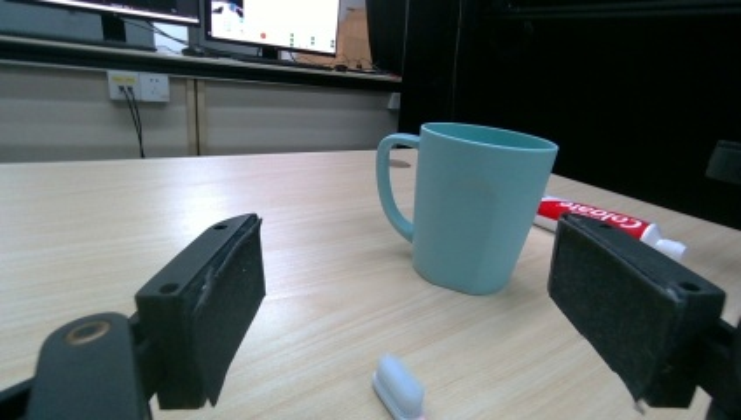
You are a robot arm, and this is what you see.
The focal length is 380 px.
[request] Is the width of the teal cup @ x=484, y=165 shorter than 17 centimetres? Reply YES or NO.
[reply] YES
[request] What horizontal direction, left or right, takes the wall socket @ x=147, y=84 to the teal cup @ x=484, y=165 in this picture?
[reply] right
[request] If the robot picked up the teal cup @ x=484, y=165 and set it down at the wall socket @ x=147, y=84, would the object move farther from the camera or closer to the camera?
[reply] farther
[request] The teal cup @ x=484, y=165 doesn't move. Which direction in the frame, up or down, does the wall socket @ x=147, y=84 have to travel to reach it?
[reply] down
